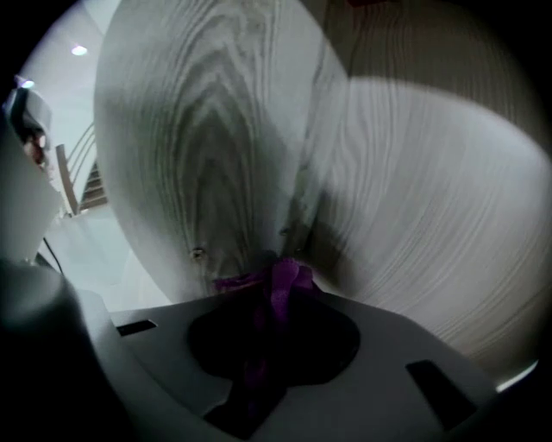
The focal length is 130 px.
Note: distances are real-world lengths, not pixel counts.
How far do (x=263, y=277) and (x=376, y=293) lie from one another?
0.096 meters

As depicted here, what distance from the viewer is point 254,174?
0.065 m

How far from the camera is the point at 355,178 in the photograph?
0.079 metres

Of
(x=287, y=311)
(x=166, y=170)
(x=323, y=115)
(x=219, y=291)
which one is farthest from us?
(x=219, y=291)

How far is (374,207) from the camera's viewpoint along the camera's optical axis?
0.074m

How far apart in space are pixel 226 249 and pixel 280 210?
1.74 inches

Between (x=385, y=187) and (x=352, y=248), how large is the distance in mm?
51

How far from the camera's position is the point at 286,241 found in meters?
0.110

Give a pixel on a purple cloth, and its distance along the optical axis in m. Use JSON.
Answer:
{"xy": [284, 280], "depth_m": 0.099}

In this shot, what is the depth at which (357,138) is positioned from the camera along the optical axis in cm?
6.8

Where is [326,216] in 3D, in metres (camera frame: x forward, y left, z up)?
(0.105, -0.041, 0.004)

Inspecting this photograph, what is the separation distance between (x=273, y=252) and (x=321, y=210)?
0.177 ft

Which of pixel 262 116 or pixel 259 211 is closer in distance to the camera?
pixel 262 116

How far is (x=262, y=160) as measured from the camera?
63 millimetres

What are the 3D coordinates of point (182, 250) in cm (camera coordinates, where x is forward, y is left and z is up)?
(6.3, 5.4, -1.7)

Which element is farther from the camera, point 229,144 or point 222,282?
point 222,282

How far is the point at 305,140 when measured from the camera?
0.070 m

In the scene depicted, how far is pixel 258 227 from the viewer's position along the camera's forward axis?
8.5 centimetres
